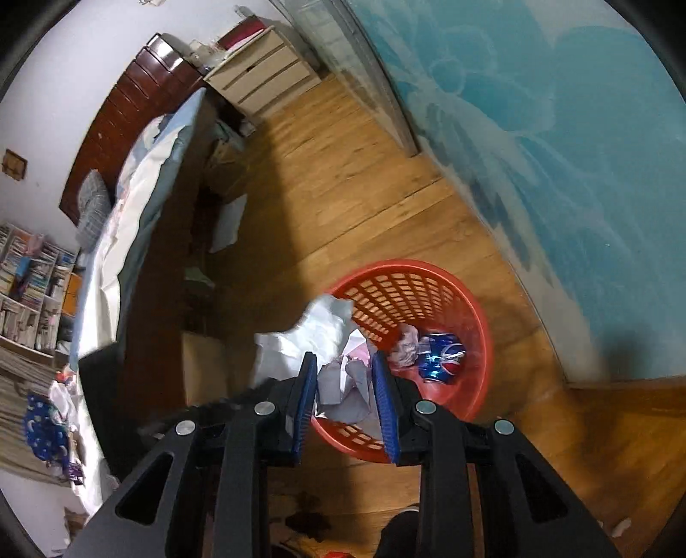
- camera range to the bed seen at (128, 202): 21.6 inches
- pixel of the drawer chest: (261, 77)
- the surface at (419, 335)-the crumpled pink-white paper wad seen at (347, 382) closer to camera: the crumpled pink-white paper wad seen at (347, 382)
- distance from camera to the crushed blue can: 18.6 inches
